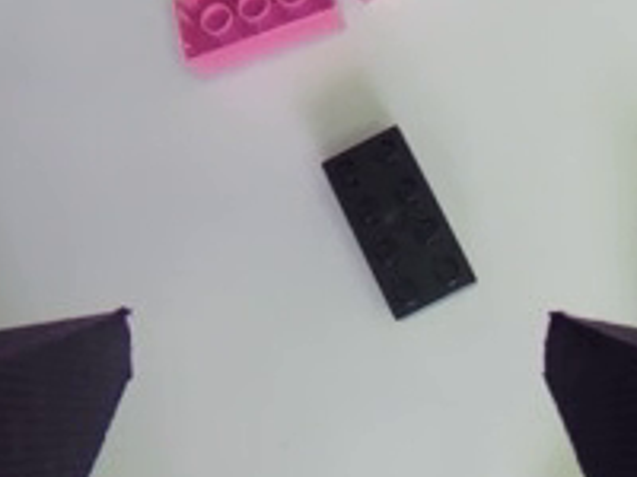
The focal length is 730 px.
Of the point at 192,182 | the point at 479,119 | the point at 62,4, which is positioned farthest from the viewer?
the point at 62,4

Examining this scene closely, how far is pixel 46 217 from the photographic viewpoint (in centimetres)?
30.6

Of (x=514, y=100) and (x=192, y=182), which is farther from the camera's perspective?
(x=192, y=182)

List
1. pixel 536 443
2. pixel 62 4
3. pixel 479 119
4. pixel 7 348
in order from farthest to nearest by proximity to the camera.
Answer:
1. pixel 62 4
2. pixel 479 119
3. pixel 536 443
4. pixel 7 348

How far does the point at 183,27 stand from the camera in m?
0.277

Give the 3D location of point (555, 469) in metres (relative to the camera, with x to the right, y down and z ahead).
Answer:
(0.084, 0.086, 0.245)

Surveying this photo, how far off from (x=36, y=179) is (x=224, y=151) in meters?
0.092

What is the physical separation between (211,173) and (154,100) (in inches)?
1.72

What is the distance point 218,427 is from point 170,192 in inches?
3.81

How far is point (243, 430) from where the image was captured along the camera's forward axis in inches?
10.76

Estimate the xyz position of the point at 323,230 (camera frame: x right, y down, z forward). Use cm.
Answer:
(0.2, -0.3, 27.7)

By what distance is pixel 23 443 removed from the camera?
0.084 m

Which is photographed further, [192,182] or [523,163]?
[192,182]

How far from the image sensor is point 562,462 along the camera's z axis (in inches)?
9.64

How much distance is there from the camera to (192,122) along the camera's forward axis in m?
0.296

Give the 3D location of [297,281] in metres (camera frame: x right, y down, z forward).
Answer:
(-0.008, 0.016, 0.276)

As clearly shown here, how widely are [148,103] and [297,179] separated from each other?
3.01 inches

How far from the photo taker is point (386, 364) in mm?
264

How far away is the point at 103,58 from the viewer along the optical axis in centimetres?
31.0

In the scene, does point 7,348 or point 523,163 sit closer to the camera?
point 7,348

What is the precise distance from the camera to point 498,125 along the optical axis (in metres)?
0.267

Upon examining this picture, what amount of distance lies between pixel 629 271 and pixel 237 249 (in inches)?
5.86

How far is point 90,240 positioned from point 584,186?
7.90 inches
